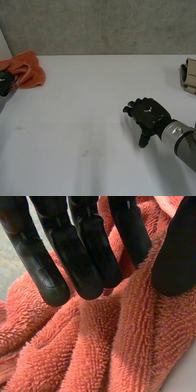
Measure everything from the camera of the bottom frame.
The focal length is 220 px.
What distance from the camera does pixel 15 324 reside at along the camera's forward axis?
0.436ft

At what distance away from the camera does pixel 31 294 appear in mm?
150

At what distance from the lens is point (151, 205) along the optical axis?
184mm

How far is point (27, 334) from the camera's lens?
13.3cm

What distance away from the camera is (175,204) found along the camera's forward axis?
162 millimetres

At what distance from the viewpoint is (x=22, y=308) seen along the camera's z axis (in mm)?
142

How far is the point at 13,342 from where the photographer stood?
0.418 feet
